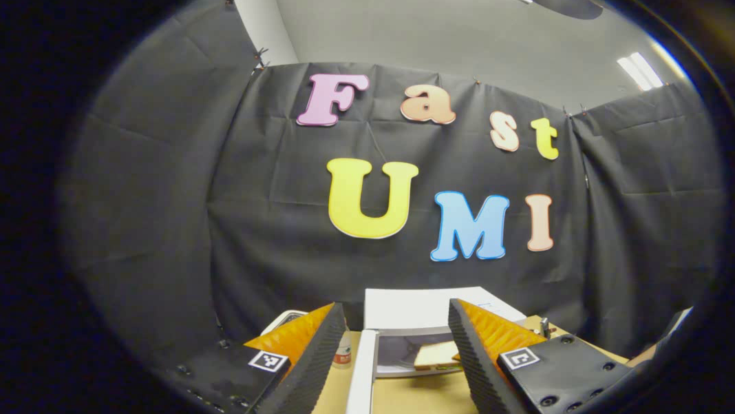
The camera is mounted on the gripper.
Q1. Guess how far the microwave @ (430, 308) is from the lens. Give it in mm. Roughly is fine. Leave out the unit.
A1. 530

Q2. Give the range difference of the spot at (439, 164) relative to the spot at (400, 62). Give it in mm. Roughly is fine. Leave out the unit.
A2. -1163

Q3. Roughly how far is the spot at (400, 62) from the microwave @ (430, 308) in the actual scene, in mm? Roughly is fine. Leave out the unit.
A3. 2708

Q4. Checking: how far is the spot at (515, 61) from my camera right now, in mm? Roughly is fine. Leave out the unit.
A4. 1495

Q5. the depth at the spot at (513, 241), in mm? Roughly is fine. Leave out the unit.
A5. 828

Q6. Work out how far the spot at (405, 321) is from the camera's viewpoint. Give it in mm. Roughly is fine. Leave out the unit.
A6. 459

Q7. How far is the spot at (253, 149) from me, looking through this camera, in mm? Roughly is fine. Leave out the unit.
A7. 802

